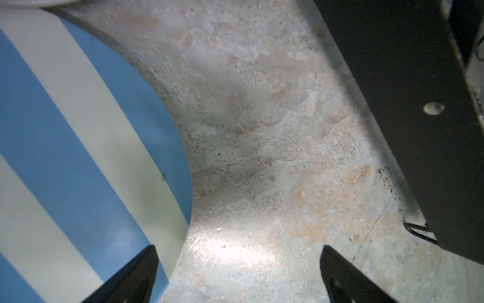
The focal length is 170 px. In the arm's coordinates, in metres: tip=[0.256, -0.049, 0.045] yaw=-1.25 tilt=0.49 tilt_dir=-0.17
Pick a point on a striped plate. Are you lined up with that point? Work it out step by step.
Striped plate: at (96, 182)
Where the gripper would land: (225, 223)
Gap right in the picture ≈ -0.083 m
Gap up in the picture ≈ 0.036 m
Picture right, in the arm's axes = (cos(yaw), sin(yaw)) = (cos(-1.25), sin(-1.25)) = (0.315, -0.949)
Picture up, in the arm's axes = (-sin(yaw), cos(yaw)) = (0.949, 0.315)
Move = gap right × picture right + gap up × picture up = -0.083 × (0.315, -0.949) + 0.036 × (0.949, 0.315) = (0.008, 0.090) m
New position = tip + move = (0.256, -0.049) + (0.008, 0.090) = (0.264, 0.041) m
Distance to move = √(0.008² + 0.090²) = 0.090 m
Lined up (within 0.02 m)? 0.090 ≥ 0.02, so no
